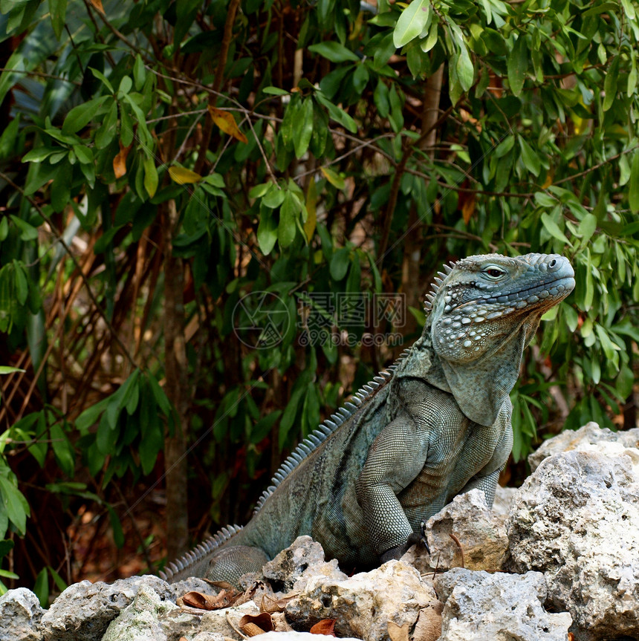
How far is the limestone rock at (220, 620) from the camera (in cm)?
214.8
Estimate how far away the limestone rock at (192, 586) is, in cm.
269.3
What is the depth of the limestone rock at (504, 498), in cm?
356.4
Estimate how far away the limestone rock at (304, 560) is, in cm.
255.7
